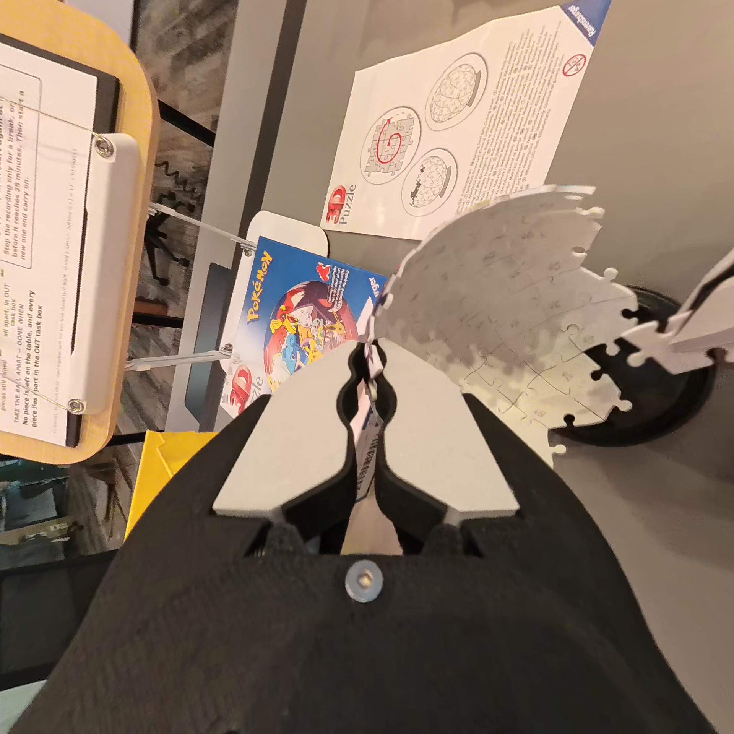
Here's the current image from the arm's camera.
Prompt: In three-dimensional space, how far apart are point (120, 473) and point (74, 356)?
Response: 391.6 cm

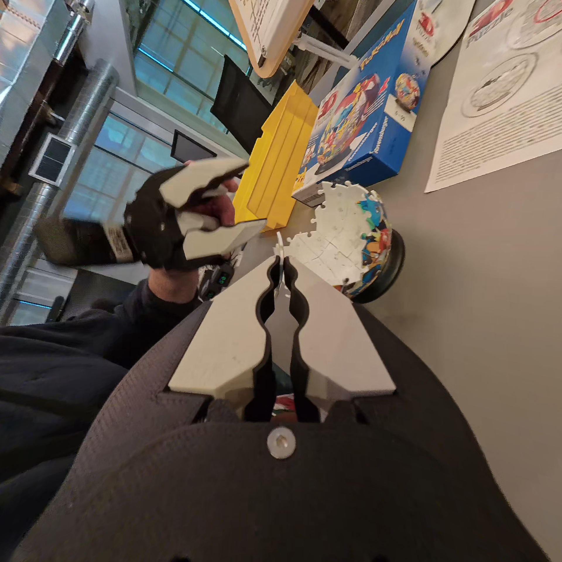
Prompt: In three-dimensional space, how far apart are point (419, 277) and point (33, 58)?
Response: 416.5 cm

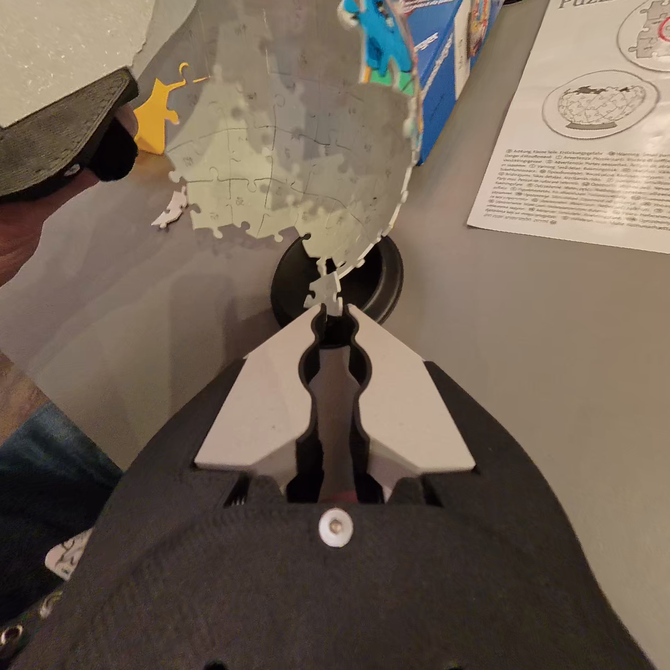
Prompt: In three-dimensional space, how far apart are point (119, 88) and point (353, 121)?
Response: 10.1 cm

